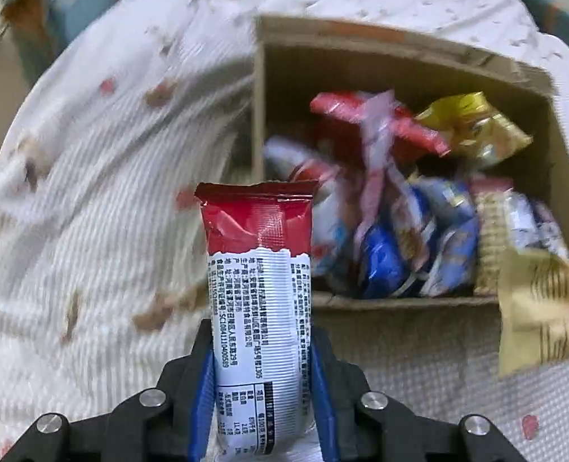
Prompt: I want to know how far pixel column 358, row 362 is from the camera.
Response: 9.2 in or so.

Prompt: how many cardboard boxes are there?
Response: just one

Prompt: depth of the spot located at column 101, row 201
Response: About 11.5 in from the camera.

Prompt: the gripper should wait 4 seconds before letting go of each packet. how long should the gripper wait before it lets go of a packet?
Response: 4 seconds

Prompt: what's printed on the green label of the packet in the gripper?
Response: the label is white, not green, with small dark text

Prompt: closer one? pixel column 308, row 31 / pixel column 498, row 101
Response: Looks like pixel column 498, row 101.

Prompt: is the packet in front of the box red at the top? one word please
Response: yes

